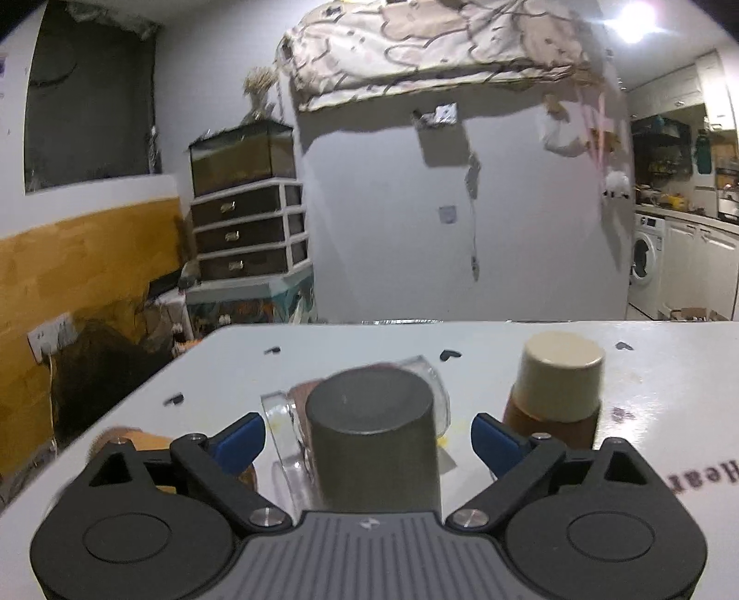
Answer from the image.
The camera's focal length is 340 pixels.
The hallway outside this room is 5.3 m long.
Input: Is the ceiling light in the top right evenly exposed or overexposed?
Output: Overexposed, with a bright glare
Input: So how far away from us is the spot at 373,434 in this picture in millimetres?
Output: About 130 mm.
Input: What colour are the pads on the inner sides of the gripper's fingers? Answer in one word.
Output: Blue
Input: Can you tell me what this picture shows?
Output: A black gripper with two padded fingers faces a grey cylindrical object on a white table, with other items beside it and a room with drawers and a kitchen area behind.
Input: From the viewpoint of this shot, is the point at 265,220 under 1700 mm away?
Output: Yes.
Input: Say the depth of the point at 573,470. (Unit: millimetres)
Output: About 80 mm.
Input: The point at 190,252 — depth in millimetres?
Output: About 1231 mm.
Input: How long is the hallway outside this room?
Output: The hallway is 5.3 m long.
